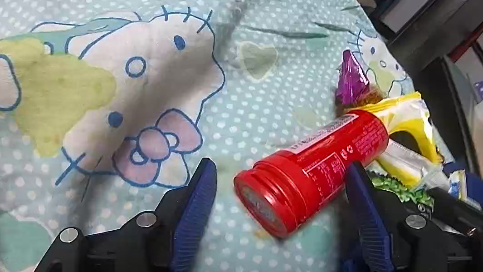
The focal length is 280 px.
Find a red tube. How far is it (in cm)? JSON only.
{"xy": [284, 189], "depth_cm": 10.5}
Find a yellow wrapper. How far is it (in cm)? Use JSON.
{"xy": [405, 113], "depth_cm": 18.3}
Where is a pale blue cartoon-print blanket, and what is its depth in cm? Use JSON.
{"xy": [100, 47], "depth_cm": 8.1}
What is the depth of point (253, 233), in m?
0.108
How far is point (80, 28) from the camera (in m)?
0.083
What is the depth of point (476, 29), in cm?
153.9
